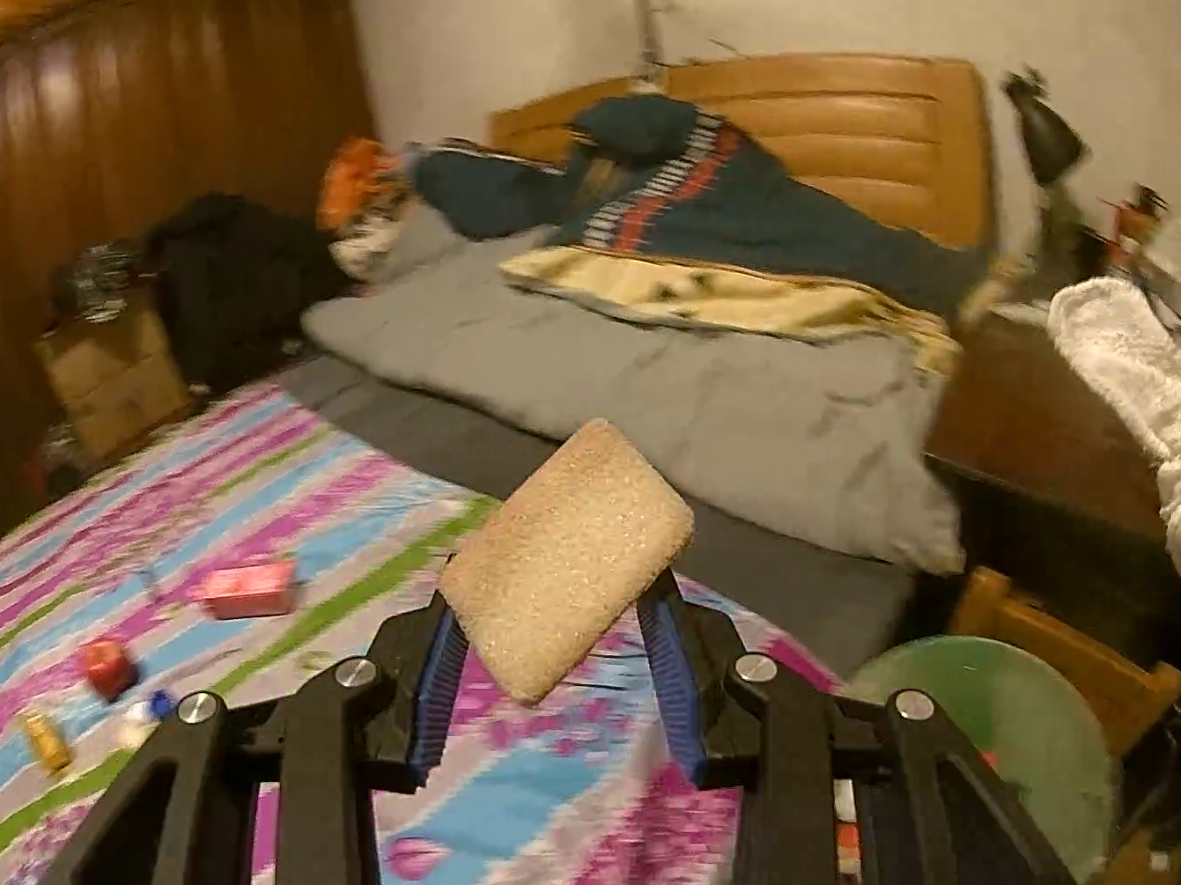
closest to cam between the brown wardrobe and the pale sponge block?
A. the pale sponge block
B. the brown wardrobe
-> A
How far should the jaws open to grab the pale sponge block?
A. 30 mm
B. 61 mm
C. 87 mm
D. 43 mm
-> A
Tell me the actual length of the pale sponge block.
A. 23 mm
B. 48 mm
-> B
